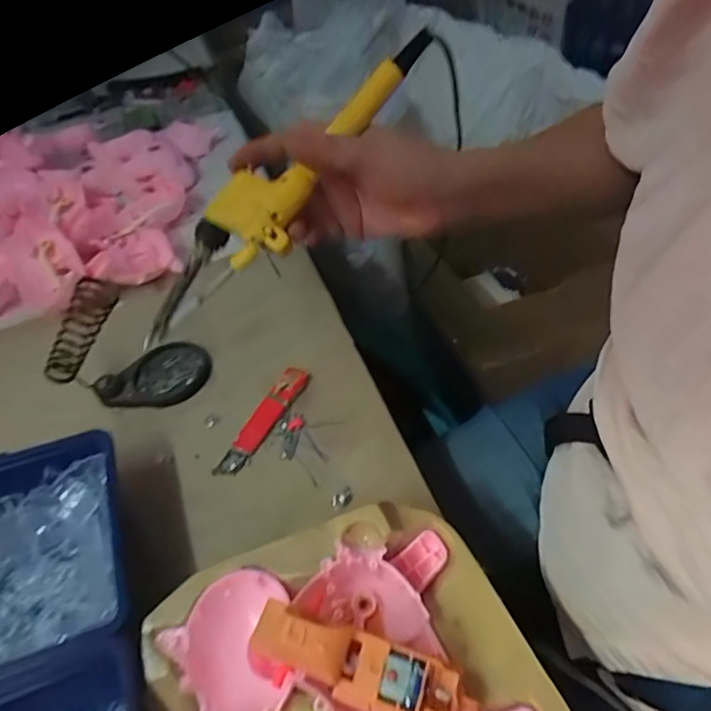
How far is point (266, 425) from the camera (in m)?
0.402
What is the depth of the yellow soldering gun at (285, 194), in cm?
29.3
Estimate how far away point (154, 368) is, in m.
0.382
